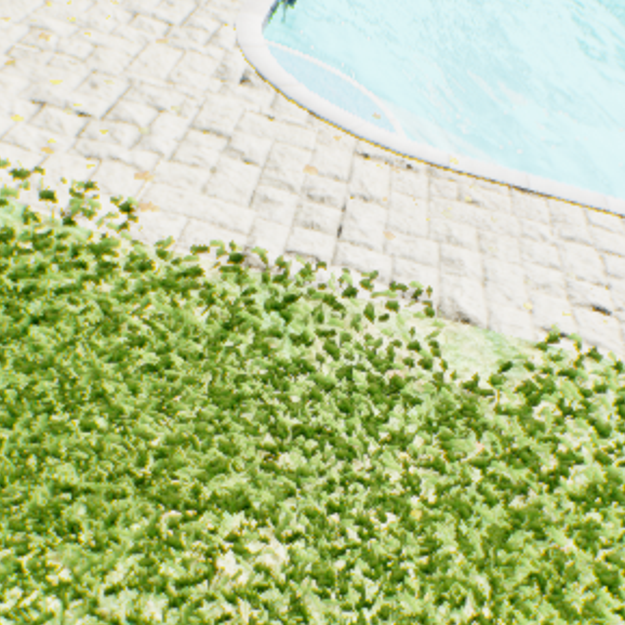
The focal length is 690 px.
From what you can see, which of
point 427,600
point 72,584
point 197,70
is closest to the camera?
point 72,584

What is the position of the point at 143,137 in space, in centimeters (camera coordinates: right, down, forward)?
(-143, -147, 616)

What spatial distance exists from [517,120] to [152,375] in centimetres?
1265

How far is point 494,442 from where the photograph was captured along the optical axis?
13.7ft

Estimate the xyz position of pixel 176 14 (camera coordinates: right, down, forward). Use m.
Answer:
(-1.56, -3.41, 8.43)

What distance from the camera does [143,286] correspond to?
4.63 meters

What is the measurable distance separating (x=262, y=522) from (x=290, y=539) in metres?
0.17

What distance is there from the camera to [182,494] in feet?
11.5

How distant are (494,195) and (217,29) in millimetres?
3906

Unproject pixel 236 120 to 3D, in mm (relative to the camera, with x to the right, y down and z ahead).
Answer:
(-701, -1788, 6763)

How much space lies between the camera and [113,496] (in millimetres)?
3405

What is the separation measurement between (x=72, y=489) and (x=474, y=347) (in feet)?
9.38

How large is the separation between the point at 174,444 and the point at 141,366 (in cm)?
56

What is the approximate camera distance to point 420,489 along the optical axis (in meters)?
3.76

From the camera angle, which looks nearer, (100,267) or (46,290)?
(46,290)

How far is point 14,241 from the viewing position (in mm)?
4780

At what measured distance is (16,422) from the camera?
11.8 feet

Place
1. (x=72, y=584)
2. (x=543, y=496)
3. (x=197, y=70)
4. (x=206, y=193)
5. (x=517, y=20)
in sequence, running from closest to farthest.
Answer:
1. (x=72, y=584)
2. (x=543, y=496)
3. (x=206, y=193)
4. (x=197, y=70)
5. (x=517, y=20)

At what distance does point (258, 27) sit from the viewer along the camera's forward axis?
338 inches

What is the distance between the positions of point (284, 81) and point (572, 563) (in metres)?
5.73

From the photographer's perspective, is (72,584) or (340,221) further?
(340,221)

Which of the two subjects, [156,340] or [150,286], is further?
[150,286]

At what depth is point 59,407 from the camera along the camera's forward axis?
3.73 metres
